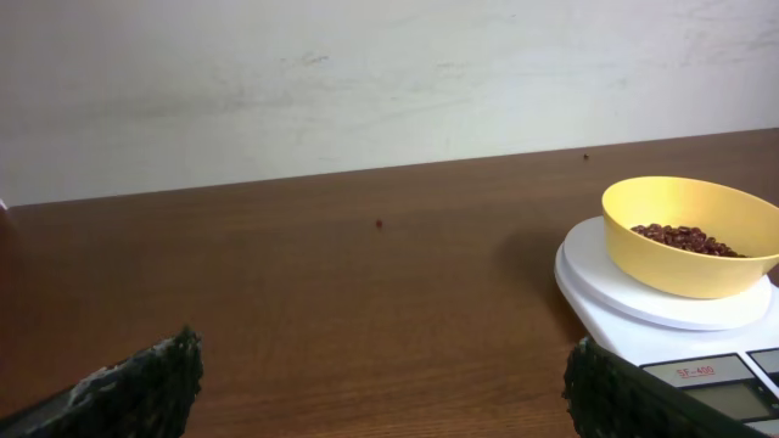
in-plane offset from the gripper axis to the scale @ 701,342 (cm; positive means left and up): -21.2, -11.9
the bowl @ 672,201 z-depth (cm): 34.2
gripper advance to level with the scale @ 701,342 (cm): 13.2
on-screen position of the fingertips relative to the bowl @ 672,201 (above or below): below
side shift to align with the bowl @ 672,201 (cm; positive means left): -24.7
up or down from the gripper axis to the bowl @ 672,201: down
